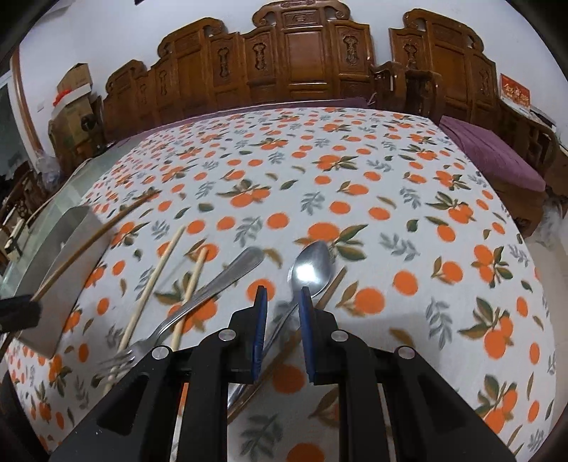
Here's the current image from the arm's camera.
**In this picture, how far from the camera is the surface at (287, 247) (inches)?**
Its depth is about 7.2 in.

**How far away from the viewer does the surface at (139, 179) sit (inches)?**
It's 13.4 in away.

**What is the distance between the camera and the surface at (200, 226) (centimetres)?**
About 21.6 cm from the camera.

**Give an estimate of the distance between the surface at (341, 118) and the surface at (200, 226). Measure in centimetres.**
The distance is about 36.6 cm.

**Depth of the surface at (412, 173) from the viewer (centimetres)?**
That's 23.6 cm.

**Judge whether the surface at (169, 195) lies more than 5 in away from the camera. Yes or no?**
Yes.

